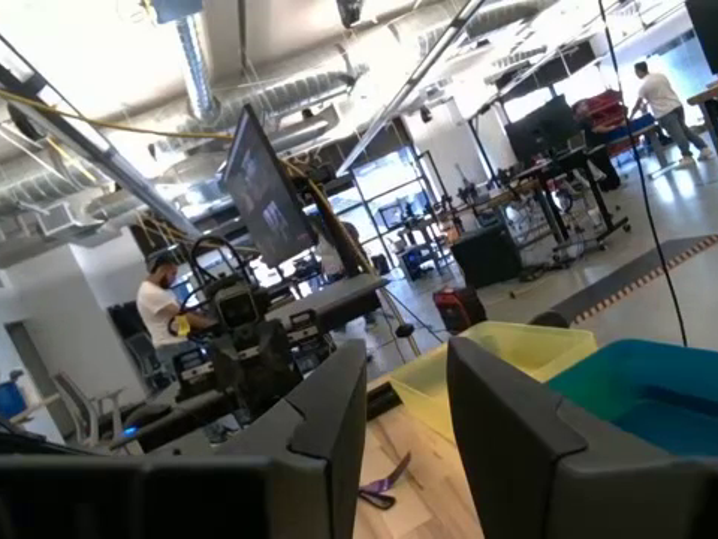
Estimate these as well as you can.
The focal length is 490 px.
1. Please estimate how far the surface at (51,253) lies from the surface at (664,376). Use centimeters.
As the crow flies, the surface at (51,253) to the surface at (664,376) is 573.3 cm.
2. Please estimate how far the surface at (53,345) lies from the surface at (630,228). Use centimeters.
As the crow flies, the surface at (53,345) to the surface at (630,228) is 571.4 cm.
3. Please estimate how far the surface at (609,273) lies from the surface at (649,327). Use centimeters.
As the crow flies, the surface at (609,273) to the surface at (649,327) is 114.0 cm.
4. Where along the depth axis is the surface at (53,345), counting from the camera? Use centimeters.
Relative to the camera, the surface at (53,345) sits at a depth of 488.0 cm.
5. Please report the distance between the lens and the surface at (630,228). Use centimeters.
From the lens, the surface at (630,228) is about 440.3 cm away.
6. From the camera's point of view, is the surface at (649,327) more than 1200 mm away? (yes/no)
yes
